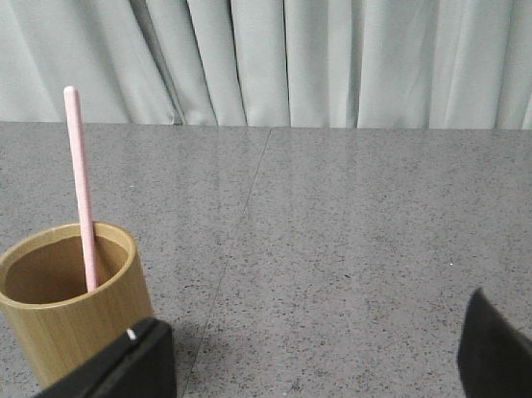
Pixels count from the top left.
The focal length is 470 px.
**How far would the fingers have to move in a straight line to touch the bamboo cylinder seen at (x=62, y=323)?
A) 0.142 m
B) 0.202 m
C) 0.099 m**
B

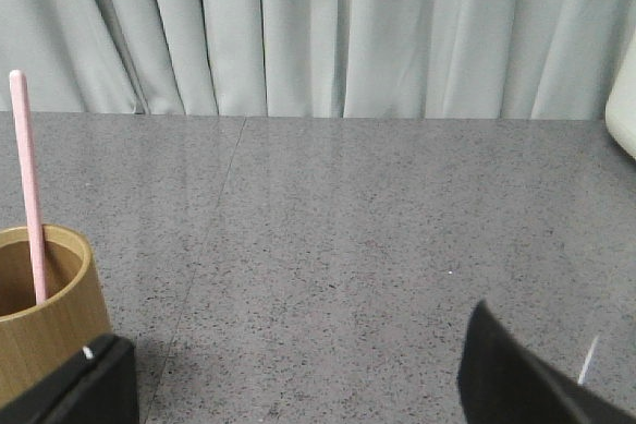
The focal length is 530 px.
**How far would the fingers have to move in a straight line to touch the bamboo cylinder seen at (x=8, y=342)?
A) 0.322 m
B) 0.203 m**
B

